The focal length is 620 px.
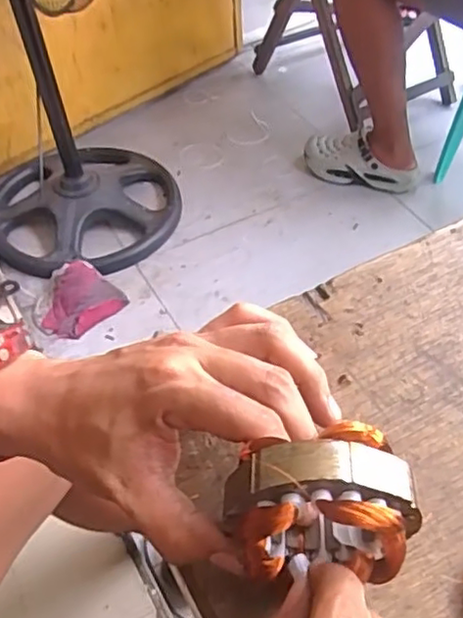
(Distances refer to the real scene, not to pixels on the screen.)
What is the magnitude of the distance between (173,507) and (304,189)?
131.2 cm

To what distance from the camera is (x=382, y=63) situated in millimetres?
1323

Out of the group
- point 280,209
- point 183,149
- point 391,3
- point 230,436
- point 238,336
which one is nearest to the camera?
point 230,436

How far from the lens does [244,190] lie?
5.107 feet

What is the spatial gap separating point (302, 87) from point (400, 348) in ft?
5.171

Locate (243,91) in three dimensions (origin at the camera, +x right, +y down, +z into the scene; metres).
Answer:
(0.042, -0.621, 1.799)

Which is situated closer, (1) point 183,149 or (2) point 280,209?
(2) point 280,209

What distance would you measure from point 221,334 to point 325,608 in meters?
0.136

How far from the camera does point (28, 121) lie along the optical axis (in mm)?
1551

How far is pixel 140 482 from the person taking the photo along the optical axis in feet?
0.876

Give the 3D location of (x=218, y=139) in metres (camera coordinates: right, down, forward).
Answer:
(-0.026, -0.449, 1.673)

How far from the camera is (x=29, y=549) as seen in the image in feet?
2.603

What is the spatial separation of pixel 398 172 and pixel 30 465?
1180 mm

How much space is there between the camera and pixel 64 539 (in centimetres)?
79.8

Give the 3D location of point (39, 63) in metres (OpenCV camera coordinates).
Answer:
(-0.338, -0.441, 1.175)

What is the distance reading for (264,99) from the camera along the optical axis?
5.770 ft

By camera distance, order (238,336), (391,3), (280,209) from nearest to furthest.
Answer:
(238,336) → (391,3) → (280,209)

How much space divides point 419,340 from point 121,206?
1.157m

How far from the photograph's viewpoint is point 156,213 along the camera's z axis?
4.685ft

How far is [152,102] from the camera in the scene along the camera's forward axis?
5.767ft

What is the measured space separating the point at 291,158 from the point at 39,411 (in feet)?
4.617

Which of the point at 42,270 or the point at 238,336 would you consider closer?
the point at 238,336

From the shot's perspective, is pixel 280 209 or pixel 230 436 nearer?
pixel 230 436
